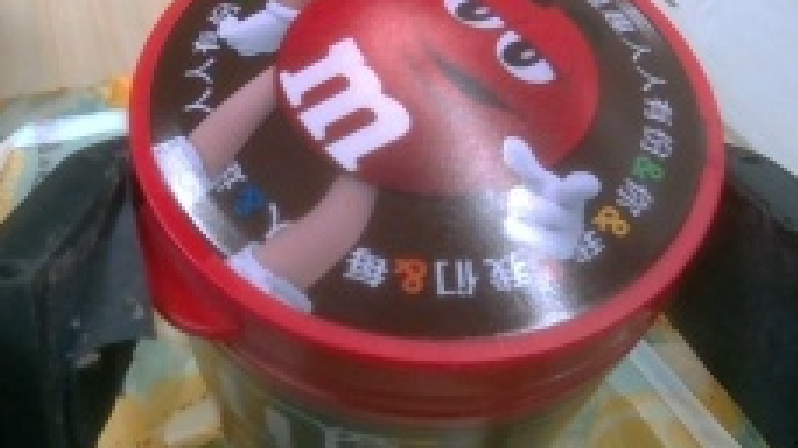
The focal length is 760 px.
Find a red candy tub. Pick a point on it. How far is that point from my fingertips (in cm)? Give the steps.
Where the fingertips would meet: at (398, 187), depth ≈ 11.2 cm
Red candy tub: at (428, 120), depth ≈ 8.2 cm
Forward = object depth - fingertip depth = 8.2 - 11.2 = -3.0 cm
Right of the fingertips ≈ 0.1 cm
Down from the fingertips ≈ -0.9 cm
Straight-line distance = √(forward² + right² + down²) = √((-3.0)² + 0.1² + (-0.9)²) = 3.1 cm
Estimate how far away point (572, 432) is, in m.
0.185
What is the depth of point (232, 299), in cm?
7.1
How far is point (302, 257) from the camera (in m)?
0.074
